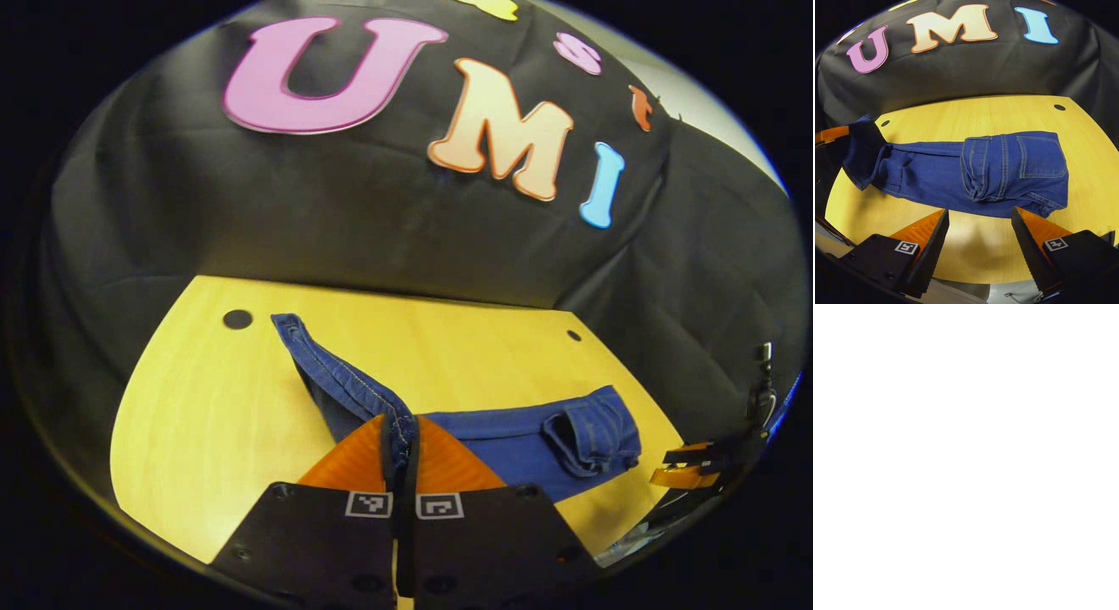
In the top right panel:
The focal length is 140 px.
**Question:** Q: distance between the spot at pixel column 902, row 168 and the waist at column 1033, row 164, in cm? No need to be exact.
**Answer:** Estimated: 33 cm.

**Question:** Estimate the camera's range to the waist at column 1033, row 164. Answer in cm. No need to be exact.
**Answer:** Roughly 24 cm.

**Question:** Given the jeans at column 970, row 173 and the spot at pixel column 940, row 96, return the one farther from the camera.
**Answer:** The spot at pixel column 940, row 96 is deeper.

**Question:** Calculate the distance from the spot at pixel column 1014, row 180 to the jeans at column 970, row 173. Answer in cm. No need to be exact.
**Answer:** Looks like 9 cm.

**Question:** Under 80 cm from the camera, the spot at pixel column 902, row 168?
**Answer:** yep

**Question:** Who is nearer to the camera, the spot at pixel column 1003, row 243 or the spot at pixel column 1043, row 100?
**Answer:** The spot at pixel column 1003, row 243 is the nearer one.

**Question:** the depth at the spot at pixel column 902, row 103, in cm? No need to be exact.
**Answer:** The depth is 67 cm.

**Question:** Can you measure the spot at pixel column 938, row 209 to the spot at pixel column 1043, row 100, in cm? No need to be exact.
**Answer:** Looks like 68 cm.

